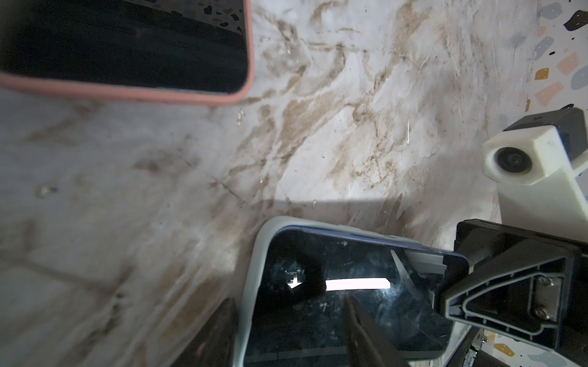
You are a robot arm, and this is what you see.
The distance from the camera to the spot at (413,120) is 172 millimeters.
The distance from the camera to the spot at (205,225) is 86 millimeters.
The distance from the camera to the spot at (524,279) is 138 millimeters.
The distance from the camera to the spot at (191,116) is 78 millimeters.
